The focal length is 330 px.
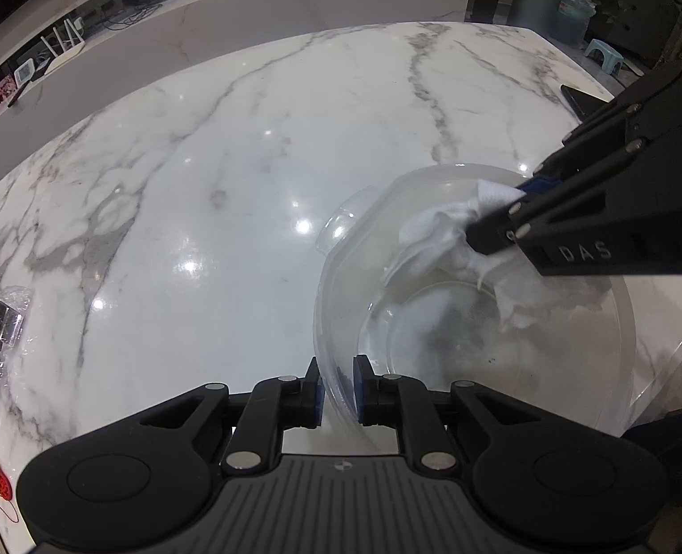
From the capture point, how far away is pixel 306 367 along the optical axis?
0.200m

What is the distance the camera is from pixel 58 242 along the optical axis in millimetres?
245

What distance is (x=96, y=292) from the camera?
222 millimetres

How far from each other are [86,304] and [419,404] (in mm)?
270

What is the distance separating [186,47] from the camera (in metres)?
1.000

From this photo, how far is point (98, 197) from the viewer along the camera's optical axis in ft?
0.873

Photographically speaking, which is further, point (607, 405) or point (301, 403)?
point (607, 405)

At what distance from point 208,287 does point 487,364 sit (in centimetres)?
19.7

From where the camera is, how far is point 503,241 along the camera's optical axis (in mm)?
139

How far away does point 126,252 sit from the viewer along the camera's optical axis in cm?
23.6

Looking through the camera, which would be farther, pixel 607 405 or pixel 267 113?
pixel 267 113

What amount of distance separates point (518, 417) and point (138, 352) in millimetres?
232

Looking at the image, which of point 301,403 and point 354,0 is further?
point 354,0

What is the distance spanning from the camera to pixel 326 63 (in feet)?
1.138

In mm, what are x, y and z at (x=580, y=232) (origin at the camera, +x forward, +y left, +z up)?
(78, -70, 14)

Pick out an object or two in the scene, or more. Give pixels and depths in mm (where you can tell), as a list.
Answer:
- tissue (432, 234)
- black phone (579, 100): 321 mm
- white marble counter (245, 166): 271 mm
- clear plastic bowl (468, 344)

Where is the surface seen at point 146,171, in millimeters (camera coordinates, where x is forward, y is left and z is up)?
(276, 192, 106)

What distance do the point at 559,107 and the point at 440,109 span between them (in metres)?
0.191
